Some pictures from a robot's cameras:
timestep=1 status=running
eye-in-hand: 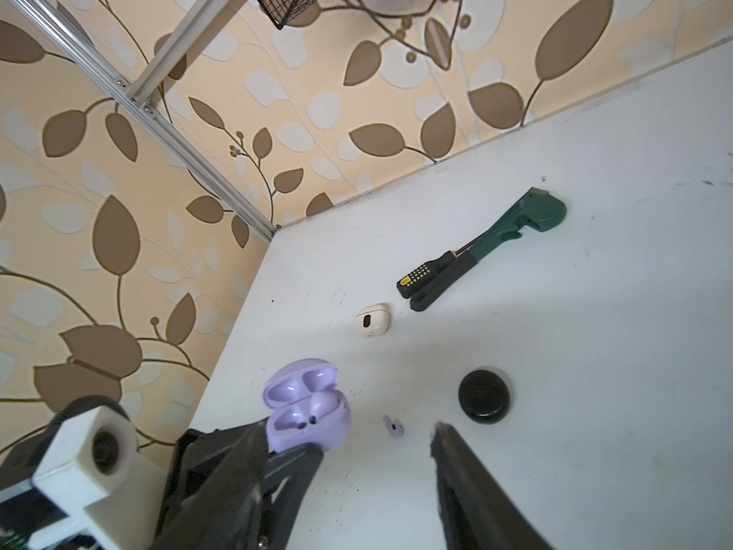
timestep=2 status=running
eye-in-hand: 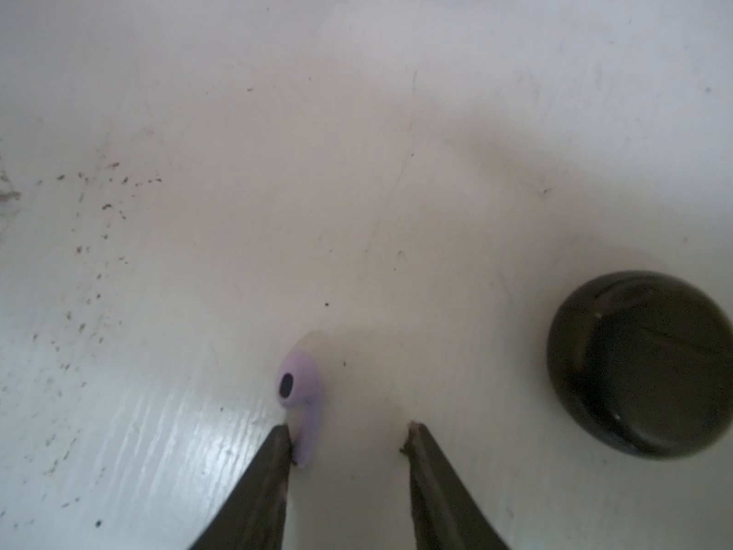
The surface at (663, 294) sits 90 millimeters from the camera.
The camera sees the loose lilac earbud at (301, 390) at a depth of 98 millimeters.
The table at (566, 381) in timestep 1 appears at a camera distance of 306 millimeters.
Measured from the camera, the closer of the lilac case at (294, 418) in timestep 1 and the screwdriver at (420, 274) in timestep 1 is the lilac case.
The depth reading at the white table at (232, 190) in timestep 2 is 101 millimeters.
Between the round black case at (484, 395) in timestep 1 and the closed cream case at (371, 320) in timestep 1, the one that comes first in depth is the round black case.
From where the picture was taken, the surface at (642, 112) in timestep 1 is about 422 millimeters away.
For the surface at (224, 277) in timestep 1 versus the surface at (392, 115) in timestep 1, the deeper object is the surface at (224, 277) in timestep 1.
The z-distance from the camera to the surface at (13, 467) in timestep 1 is 132 millimeters.
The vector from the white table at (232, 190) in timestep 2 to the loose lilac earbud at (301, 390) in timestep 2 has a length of 66 millimeters.
